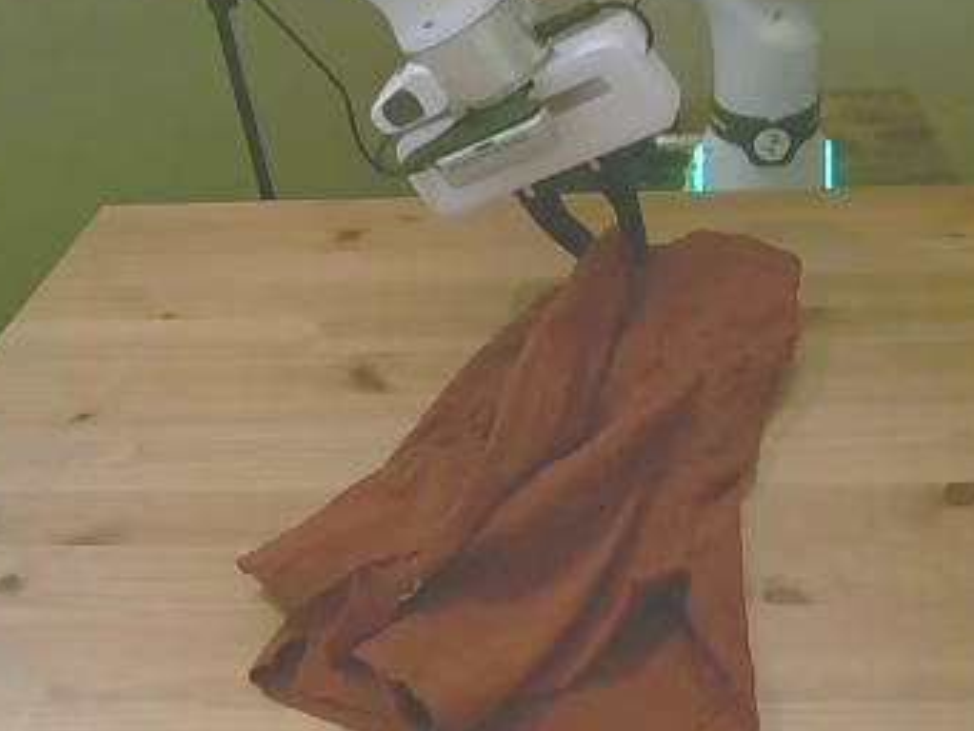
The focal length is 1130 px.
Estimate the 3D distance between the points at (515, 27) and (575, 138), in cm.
8.7
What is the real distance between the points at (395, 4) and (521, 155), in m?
0.14
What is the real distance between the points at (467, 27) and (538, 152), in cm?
10.5
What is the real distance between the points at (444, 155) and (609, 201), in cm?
11.9
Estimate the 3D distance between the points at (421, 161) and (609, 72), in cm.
15.6
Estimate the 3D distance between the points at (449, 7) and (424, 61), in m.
0.04
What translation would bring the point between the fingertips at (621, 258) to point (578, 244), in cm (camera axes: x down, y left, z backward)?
-1.0, 3.1, 1.5
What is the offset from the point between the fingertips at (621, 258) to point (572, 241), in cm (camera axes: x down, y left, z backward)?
-1.2, 3.5, 1.6
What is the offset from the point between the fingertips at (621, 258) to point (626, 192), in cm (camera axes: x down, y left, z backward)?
-4.6, -0.3, 3.5
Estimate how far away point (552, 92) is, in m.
0.73
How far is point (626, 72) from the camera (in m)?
0.71
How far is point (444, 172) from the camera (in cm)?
78.8
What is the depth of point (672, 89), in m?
0.73
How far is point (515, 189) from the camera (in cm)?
79.4
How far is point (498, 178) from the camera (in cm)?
78.1
